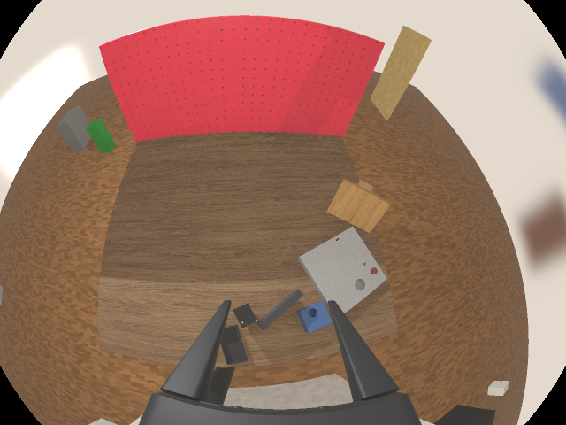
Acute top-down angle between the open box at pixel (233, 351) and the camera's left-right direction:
73 degrees
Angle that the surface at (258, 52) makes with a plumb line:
0 degrees
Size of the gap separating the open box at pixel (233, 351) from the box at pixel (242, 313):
1.9 centimeters
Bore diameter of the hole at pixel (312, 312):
2.5 centimeters
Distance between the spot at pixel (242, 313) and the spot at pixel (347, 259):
35.5 centimeters
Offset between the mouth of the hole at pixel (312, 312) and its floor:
3.2 centimeters
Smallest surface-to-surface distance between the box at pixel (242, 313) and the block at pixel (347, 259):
19.3 centimeters
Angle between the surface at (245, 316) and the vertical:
90 degrees
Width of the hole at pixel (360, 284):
3.8 centimeters
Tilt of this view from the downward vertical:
29 degrees
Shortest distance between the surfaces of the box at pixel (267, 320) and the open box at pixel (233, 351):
5.4 centimeters
